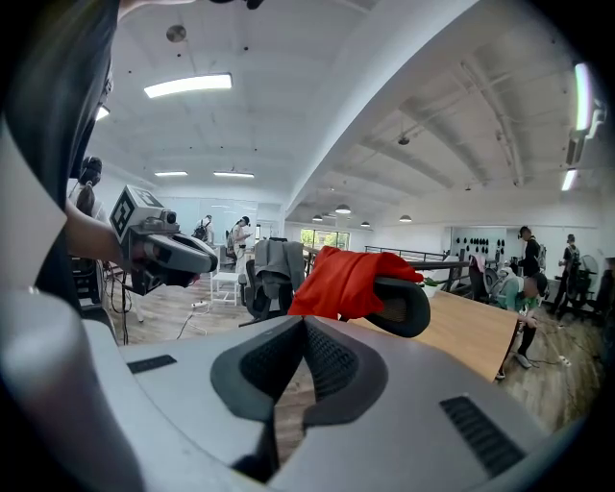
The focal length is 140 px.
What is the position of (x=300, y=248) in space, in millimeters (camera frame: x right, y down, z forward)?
(-51, 25, 1171)

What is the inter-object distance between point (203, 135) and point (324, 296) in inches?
196.53

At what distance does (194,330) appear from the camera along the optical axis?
4.366 feet

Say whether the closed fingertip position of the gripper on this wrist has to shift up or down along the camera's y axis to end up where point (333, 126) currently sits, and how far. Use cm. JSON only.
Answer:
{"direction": "up", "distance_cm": 147.2}

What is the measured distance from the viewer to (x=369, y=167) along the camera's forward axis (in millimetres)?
4244

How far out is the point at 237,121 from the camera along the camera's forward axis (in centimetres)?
264.8

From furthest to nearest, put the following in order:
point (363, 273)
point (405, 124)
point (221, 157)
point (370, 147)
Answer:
1. point (221, 157)
2. point (370, 147)
3. point (405, 124)
4. point (363, 273)

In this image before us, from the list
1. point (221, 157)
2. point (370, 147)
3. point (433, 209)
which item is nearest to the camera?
point (370, 147)

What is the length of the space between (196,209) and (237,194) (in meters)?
1.62

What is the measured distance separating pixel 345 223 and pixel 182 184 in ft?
23.30

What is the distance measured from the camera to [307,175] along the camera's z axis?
98.75 inches

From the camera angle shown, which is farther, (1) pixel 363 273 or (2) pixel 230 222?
(2) pixel 230 222

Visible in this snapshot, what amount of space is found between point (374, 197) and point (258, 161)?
5.06 m

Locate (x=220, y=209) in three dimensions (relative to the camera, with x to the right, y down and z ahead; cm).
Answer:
(-310.0, -131.3, 472.6)

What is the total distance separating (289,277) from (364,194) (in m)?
6.18

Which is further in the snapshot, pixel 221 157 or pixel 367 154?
pixel 221 157

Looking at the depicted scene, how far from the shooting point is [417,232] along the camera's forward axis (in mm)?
5378

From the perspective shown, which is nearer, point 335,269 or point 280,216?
point 335,269

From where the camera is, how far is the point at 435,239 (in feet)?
15.08

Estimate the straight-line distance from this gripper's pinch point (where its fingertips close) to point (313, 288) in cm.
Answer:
18.7

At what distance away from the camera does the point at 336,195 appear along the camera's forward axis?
245.82 inches

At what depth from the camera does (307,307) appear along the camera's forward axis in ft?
0.89

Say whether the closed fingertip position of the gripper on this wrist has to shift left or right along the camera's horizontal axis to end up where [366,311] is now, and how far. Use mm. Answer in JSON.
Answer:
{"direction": "right", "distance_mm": 112}

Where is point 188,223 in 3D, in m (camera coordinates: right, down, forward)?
(-4.249, -0.794, 4.391)

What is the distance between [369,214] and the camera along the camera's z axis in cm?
665.8

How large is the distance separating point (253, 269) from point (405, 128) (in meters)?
3.90

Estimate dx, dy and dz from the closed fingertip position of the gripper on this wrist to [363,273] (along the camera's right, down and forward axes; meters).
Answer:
(0.103, -0.006, 0.127)
